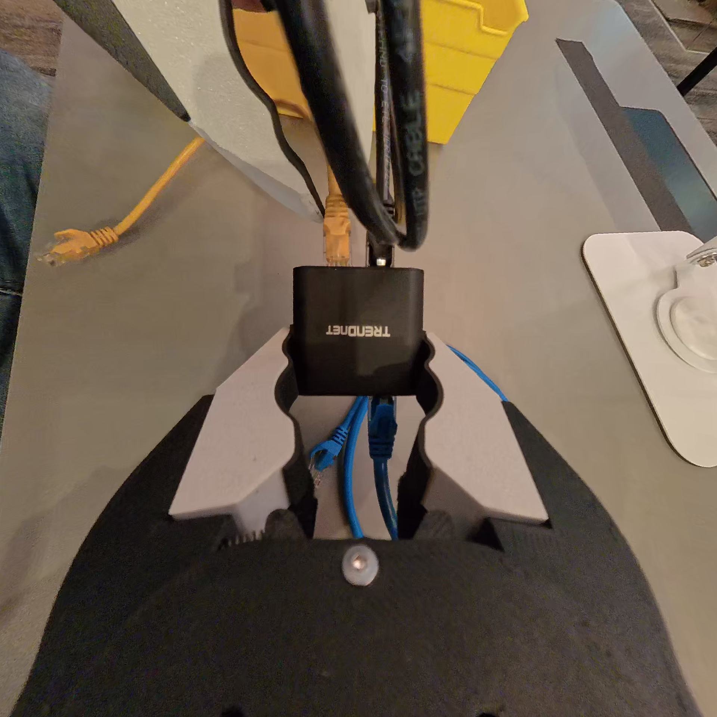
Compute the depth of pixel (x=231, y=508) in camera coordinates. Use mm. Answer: 62
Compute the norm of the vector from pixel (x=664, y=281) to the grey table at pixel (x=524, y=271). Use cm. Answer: 15.6
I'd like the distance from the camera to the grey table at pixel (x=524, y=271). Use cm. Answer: 27.9
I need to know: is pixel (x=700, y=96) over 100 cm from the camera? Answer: yes
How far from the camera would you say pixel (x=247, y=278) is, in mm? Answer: 226
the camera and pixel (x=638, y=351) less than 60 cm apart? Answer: yes
